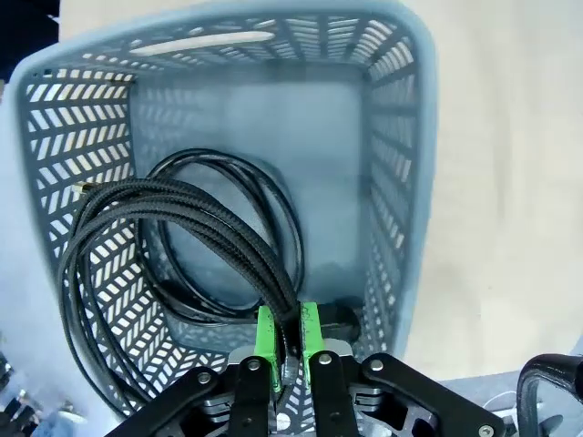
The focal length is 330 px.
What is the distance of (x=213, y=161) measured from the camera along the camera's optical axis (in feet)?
0.821

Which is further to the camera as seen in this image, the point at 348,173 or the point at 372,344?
the point at 348,173

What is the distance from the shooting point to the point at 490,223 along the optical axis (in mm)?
253

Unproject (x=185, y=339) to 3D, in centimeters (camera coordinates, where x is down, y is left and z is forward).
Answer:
(12.8, 11.5, 33.4)

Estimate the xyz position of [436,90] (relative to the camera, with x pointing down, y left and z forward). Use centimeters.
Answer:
(-5.1, -5.6, 11.1)

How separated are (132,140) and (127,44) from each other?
141mm

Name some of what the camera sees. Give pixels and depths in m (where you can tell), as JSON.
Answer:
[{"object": "grey lattice basket", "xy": [401, 164], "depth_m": 0.155}, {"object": "braided black cable", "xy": [174, 214]}]

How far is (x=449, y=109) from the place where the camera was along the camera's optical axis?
0.225 metres

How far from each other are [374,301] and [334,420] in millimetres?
155

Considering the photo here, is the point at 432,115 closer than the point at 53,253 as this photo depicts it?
Yes

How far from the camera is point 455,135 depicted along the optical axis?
9.13 inches

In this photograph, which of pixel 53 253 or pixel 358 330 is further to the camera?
pixel 358 330

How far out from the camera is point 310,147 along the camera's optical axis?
0.246 metres

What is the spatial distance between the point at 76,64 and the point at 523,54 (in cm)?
32.3

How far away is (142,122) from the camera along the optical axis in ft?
0.829

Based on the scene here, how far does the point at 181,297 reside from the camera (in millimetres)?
292

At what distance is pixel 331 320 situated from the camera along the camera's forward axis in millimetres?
259

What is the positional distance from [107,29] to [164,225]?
196mm
